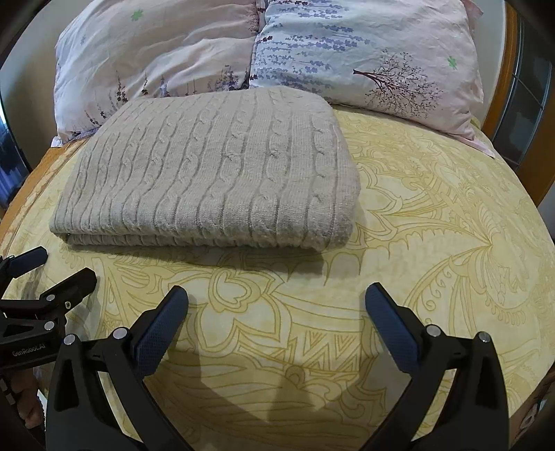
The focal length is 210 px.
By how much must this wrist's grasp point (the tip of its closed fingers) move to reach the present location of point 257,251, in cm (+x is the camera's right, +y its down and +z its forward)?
(-1.3, -2.1, -0.1)

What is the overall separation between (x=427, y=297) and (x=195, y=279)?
0.144 m

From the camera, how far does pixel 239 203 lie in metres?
0.102

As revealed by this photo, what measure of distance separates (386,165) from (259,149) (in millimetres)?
136

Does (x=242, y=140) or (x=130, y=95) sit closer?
(x=242, y=140)

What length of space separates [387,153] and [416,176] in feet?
0.138

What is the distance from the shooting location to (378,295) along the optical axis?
0.092 m

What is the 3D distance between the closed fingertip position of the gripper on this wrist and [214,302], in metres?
0.041

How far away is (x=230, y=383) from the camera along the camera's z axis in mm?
82

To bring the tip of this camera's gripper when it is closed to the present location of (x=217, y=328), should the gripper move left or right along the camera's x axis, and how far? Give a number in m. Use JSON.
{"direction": "left", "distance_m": 0.032}

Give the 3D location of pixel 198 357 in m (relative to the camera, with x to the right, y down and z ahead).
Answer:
(-0.040, 0.068, 0.089)

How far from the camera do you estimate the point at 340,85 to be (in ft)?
0.779

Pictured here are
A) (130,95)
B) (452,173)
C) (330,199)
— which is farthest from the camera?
(130,95)

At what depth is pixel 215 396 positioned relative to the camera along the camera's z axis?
0.077 meters

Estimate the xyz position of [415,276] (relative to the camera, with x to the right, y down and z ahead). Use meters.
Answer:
(0.089, 0.033, 0.114)

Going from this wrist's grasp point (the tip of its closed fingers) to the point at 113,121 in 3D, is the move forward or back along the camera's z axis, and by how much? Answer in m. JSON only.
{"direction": "forward", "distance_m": 0.023}

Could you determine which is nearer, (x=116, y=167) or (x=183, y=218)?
(x=183, y=218)

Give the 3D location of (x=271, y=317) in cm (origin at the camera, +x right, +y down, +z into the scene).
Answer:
(-0.3, 4.7, 10.4)

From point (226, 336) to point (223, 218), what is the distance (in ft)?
0.200

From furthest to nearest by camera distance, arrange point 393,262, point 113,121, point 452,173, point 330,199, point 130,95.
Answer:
point 130,95 > point 452,173 > point 113,121 > point 393,262 > point 330,199

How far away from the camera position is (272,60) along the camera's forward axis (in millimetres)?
236

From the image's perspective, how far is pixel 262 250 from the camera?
0.128m

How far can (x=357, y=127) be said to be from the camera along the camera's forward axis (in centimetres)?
23.4

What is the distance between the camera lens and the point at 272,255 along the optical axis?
0.127 meters

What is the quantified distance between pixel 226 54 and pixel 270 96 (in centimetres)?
17.4

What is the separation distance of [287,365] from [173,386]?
0.202 feet

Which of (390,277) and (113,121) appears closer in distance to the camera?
(390,277)
